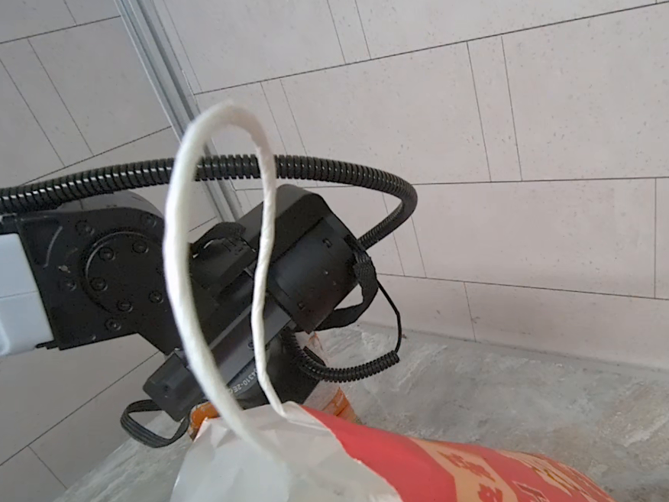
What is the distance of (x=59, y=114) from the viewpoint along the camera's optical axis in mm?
780

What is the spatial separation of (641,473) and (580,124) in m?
0.308

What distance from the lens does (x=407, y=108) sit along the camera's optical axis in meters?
0.600

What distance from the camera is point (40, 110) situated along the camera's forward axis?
76.6cm

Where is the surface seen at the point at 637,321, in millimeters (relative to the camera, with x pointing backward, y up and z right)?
(-502, -69, 330)

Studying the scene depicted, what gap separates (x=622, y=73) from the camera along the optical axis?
427mm

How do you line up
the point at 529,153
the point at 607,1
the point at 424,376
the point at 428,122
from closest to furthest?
the point at 607,1, the point at 529,153, the point at 428,122, the point at 424,376

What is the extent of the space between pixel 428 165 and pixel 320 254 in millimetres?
305

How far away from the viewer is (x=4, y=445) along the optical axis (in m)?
0.737

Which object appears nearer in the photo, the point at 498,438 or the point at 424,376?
the point at 498,438

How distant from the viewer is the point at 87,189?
29.8 cm

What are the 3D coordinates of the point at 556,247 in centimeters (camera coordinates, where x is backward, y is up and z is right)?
(-53.6, 0.5, 24.5)

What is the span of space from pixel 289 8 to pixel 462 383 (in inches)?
17.64

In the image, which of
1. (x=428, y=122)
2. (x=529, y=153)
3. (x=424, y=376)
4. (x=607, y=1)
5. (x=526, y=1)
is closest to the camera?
(x=607, y=1)

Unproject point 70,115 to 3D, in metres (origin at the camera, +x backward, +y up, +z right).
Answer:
(-0.788, 0.151, -0.319)

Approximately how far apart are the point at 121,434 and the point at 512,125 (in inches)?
27.29

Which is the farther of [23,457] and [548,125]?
[23,457]

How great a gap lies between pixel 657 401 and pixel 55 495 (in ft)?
2.588

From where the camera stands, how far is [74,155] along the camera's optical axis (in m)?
0.792

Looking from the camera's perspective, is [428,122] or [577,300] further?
[428,122]

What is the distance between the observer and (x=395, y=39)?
574mm

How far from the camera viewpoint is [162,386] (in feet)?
1.079

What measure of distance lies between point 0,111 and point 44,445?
390 millimetres
